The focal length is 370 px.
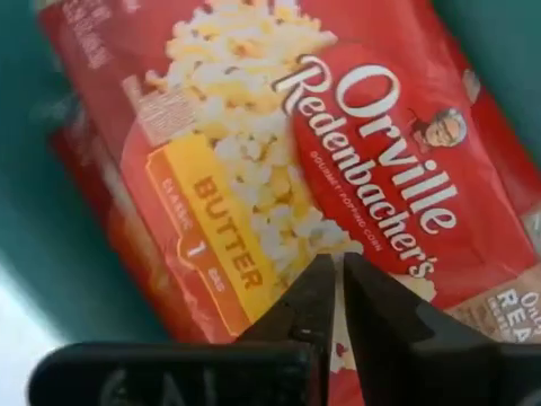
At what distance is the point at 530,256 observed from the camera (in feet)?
0.329

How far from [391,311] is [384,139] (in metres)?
0.051

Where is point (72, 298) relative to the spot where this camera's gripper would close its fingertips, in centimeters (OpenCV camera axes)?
(-9.5, 1.7, 3.8)

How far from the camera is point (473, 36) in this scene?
0.112m

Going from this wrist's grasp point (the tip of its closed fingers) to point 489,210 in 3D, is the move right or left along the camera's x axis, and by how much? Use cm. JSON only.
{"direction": "right", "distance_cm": 4.3}

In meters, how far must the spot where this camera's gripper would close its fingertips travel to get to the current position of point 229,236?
0.033

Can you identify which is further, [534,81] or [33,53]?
[33,53]

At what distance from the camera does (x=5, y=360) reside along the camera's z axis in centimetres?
19.4

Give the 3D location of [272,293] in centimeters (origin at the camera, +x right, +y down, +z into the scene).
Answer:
(0.1, 2.7, 10.9)

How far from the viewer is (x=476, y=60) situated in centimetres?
11.7

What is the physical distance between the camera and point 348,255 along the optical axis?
10.1 centimetres

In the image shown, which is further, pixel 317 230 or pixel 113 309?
pixel 113 309

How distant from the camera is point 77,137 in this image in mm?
162

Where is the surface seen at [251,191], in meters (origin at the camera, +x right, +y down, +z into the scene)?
(-0.005, -0.003, 0.106)

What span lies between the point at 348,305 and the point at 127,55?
0.089 meters

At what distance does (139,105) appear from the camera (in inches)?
4.11

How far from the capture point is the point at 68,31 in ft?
0.341

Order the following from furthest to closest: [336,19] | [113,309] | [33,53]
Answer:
[113,309] > [33,53] > [336,19]

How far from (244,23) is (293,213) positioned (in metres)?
0.053

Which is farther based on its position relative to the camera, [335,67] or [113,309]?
[113,309]

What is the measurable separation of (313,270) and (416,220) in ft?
0.115

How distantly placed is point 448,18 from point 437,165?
53 millimetres

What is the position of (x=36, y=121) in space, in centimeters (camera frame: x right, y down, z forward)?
(-9.6, -3.4, 15.8)

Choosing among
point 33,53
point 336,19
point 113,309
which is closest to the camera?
point 336,19

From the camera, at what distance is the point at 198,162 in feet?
0.345

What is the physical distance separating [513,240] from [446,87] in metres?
0.048

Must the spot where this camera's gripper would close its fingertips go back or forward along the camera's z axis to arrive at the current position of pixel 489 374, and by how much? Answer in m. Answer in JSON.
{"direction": "back", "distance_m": 0.072}
